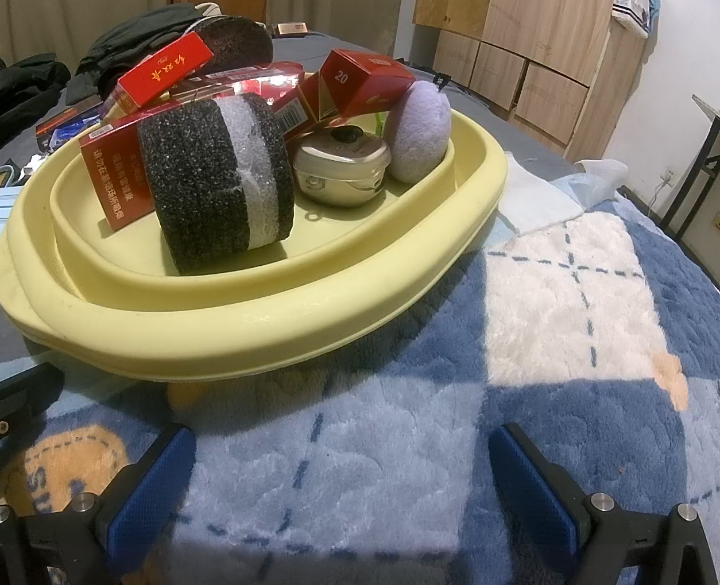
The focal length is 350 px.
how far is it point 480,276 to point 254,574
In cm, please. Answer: 14.2
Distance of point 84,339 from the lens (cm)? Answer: 7.5
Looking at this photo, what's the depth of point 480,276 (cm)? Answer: 15.1
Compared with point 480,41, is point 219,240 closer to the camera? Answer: Yes.
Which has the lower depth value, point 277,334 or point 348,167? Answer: point 277,334
